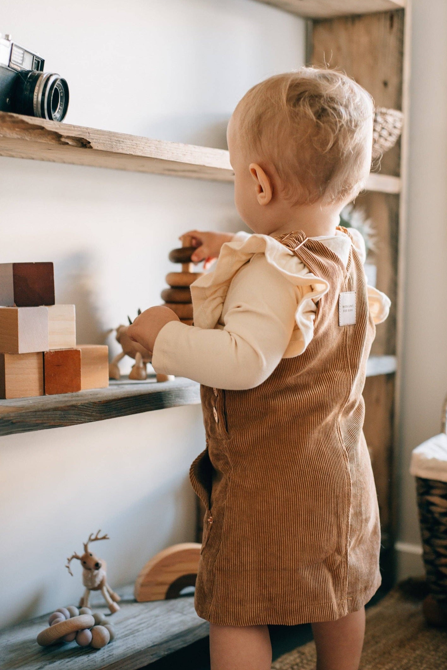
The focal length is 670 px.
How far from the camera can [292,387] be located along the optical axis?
35.6 inches

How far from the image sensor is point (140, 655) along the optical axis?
114 cm

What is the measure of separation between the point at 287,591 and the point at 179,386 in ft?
1.29

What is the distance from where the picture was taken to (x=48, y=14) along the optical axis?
3.89 ft

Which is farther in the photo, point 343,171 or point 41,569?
point 41,569

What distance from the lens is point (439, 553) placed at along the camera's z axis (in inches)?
57.1

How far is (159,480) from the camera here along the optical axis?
1508 millimetres

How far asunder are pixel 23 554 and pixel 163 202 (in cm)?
76

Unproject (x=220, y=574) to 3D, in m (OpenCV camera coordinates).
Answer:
(0.00, 0.33, 0.92)

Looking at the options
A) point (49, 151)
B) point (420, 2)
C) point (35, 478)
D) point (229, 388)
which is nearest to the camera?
point (229, 388)

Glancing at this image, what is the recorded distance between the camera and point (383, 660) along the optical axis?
140 centimetres

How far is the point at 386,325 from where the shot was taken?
1717 millimetres

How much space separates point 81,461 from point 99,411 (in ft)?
1.26

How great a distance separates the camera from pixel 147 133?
138 cm

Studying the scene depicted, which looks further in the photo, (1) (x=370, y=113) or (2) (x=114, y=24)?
(2) (x=114, y=24)

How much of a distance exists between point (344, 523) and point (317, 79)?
0.60 metres

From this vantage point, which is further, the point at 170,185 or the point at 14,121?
the point at 170,185

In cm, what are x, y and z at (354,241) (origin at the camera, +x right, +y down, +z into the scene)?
(21, -15, 110)

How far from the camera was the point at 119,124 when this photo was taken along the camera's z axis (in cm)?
132

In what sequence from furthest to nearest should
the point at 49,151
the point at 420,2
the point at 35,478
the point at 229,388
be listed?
the point at 420,2 > the point at 35,478 > the point at 49,151 > the point at 229,388

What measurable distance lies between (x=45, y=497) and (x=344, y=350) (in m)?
0.68

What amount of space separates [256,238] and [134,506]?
827 millimetres

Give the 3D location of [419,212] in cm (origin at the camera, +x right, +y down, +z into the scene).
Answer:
(51, -32, 175)
